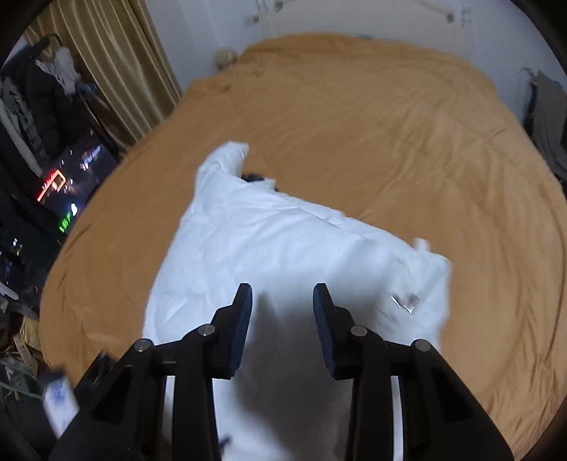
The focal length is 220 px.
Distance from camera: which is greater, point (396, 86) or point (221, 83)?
Point (221, 83).
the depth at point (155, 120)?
58.3 inches.
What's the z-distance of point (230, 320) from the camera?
3.8 inches.
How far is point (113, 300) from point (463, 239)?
20.8 inches.
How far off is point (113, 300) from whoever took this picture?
10.4 inches.
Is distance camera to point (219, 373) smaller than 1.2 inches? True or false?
False.
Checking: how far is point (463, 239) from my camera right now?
8.6 inches.
